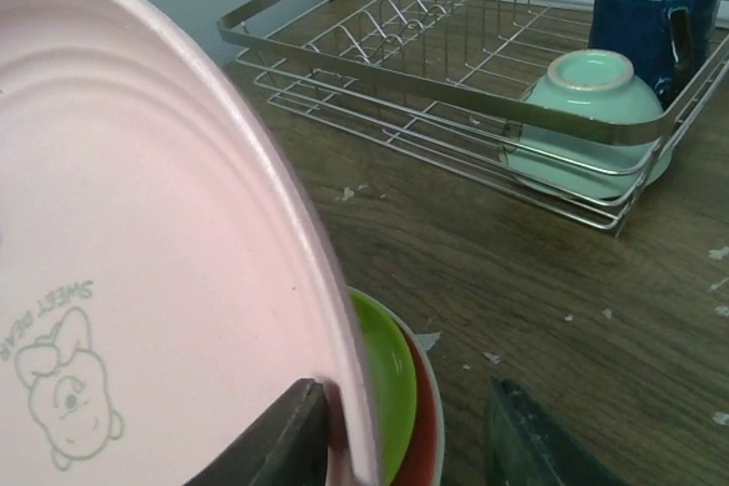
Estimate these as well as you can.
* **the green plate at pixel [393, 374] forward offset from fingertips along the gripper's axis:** 125 millimeters
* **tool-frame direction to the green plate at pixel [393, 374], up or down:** Down
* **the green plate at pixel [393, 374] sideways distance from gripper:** Left 6 millimeters
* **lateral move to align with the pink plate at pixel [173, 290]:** Left 65 millimeters
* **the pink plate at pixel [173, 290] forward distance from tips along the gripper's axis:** 44 millimeters
